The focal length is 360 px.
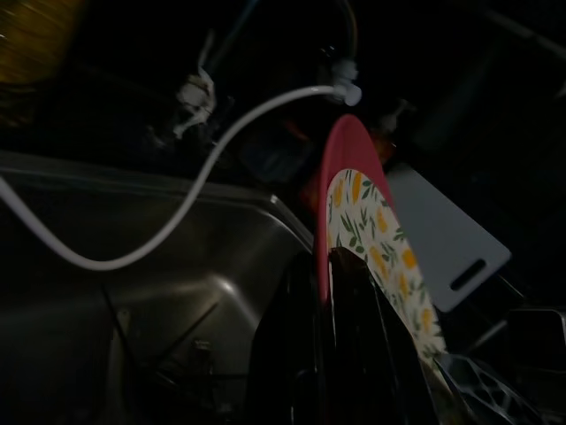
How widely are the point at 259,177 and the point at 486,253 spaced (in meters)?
0.488

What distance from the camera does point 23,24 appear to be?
288 millimetres

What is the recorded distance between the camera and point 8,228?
12.63 inches

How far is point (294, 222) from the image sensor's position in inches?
25.85

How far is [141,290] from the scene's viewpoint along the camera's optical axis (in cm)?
53.0

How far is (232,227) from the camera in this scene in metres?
0.617

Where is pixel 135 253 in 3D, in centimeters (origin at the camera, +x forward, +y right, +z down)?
(43.4, -18.2, 5.2)

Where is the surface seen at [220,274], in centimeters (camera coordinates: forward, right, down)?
(66.0, -12.0, 11.7)

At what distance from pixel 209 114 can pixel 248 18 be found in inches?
4.77

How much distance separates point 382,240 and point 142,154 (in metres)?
0.347

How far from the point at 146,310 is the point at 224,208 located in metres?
0.190

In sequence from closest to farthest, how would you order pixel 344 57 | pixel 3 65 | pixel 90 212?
pixel 3 65 < pixel 90 212 < pixel 344 57

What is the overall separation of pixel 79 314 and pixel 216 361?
217 mm

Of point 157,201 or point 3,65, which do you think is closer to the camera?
point 3,65

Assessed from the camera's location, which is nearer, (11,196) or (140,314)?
(11,196)

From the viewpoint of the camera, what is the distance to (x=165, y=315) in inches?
21.72

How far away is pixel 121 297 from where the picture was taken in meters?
0.499

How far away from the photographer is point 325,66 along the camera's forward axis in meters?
0.502

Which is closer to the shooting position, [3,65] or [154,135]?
[3,65]

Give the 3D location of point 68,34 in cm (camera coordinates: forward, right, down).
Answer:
(31.2, -19.0, -15.3)

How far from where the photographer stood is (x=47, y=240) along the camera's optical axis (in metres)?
0.331

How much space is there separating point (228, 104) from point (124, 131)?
0.133 metres

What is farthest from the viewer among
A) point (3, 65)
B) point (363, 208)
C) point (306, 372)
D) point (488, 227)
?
point (488, 227)
